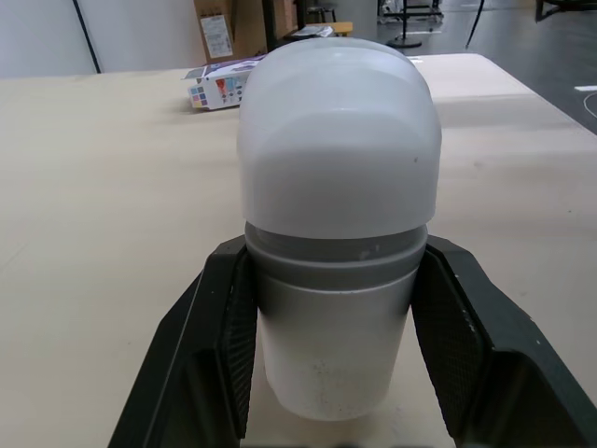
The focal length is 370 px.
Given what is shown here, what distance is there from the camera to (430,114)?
7.4cm

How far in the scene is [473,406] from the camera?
6.4cm

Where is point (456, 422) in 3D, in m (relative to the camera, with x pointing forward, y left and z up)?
(0.068, -0.030, -0.037)

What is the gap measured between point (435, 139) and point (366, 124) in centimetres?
1.7

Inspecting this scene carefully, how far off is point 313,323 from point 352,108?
0.146 feet

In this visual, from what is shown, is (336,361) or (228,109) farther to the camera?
(228,109)

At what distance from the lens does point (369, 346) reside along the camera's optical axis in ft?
0.278

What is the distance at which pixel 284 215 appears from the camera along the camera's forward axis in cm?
6.9

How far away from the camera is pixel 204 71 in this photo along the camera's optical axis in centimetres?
39.8

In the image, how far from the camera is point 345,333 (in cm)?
8.0

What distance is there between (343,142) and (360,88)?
13 mm

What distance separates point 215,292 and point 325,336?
0.027 metres

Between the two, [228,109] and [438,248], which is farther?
[228,109]

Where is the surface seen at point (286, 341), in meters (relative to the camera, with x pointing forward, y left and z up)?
(0.087, 0.003, -0.028)

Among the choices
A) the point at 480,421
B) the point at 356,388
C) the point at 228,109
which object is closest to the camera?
the point at 480,421

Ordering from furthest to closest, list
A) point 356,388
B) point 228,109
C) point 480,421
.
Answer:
point 228,109
point 356,388
point 480,421

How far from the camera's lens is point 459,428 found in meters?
0.068

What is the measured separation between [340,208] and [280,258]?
16 mm

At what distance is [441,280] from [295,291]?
2.9 centimetres

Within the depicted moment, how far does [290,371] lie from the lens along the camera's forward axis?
94 mm

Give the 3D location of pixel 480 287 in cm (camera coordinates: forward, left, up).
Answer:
(6.7, -3.4, -1.2)

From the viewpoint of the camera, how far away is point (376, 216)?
0.220 ft
